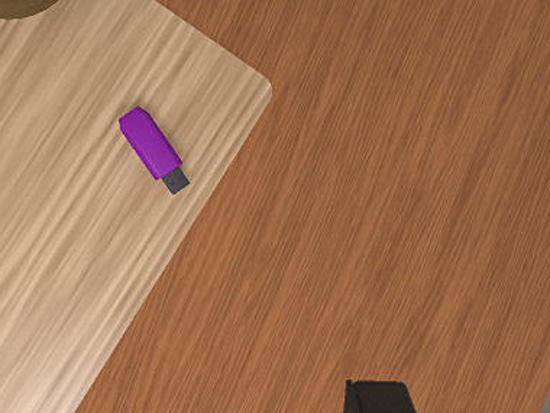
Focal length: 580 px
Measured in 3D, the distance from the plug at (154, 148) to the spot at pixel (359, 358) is 18 centimeters.
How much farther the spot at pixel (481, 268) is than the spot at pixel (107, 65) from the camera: 6 centimeters.
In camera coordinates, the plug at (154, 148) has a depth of 32 centimeters.
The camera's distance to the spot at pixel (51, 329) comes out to 32 centimeters.
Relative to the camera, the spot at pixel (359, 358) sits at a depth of 37 centimeters.
